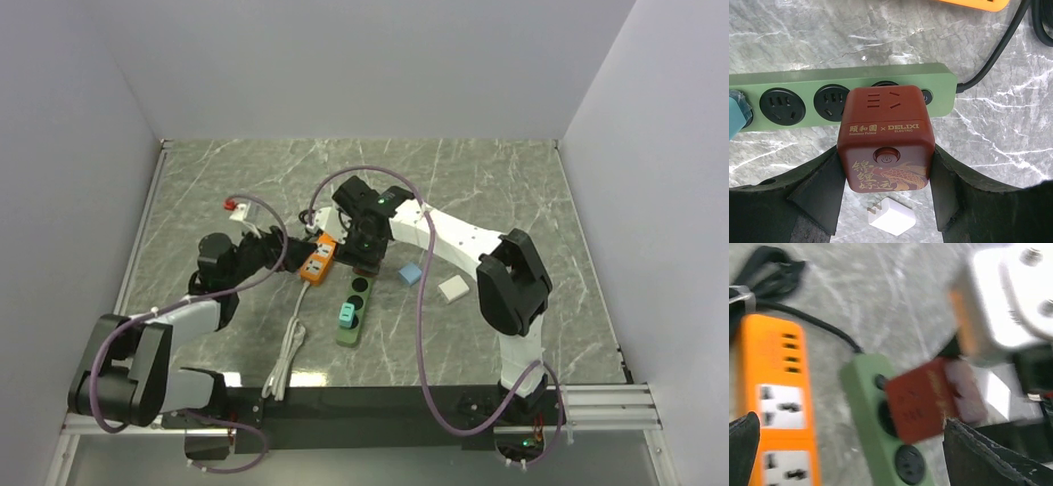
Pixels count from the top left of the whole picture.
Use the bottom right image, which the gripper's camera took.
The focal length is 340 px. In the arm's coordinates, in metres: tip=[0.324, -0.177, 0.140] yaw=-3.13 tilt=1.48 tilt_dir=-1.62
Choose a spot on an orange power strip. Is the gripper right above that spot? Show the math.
Orange power strip: at (779, 426)
Going straight down, the gripper lands at: (769, 480)
Gap right in the picture ≈ 0.000 m
Gap up in the picture ≈ 0.038 m
Picture right, in the arm's axes = (cos(yaw), sin(yaw)) = (cos(-3.13), sin(-3.13)) = (-1.000, -0.012)
Picture up, in the arm's axes = (-sin(yaw), cos(yaw)) = (0.012, -1.000)
Move = gap right × picture right + gap up × picture up = 0.000 × (-1.000, -0.012) + 0.038 × (0.012, -1.000) = (0.000, -0.038) m
Target = tip + move = (0.324, -0.177) + (0.000, -0.038) = (0.324, -0.215) m
Distance to move = √(0.000² + (-0.038)²) = 0.038 m
Lined up (within 0.02 m)? 0.038 ≥ 0.02, so no
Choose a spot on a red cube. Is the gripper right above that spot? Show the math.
Red cube: at (920, 402)
Going straight down, the gripper lands at: (769, 480)
Gap right in the picture ≈ 0.094 m
Gap up in the picture ≈ 0.067 m
Picture right, in the arm's axes = (cos(yaw), sin(yaw)) = (cos(-3.13), sin(-3.13)) = (-1.000, -0.012)
Picture up, in the arm's axes = (-sin(yaw), cos(yaw)) = (0.012, -1.000)
Move = gap right × picture right + gap up × picture up = 0.094 × (-1.000, -0.012) + 0.067 × (0.012, -1.000) = (-0.093, -0.068) m
Target = tip + move = (0.324, -0.177) + (-0.093, -0.068) = (0.231, -0.245) m
Distance to move = √((-0.093)² + (-0.068)²) = 0.115 m
Lined up (within 0.02 m)? 0.115 ≥ 0.02, so no
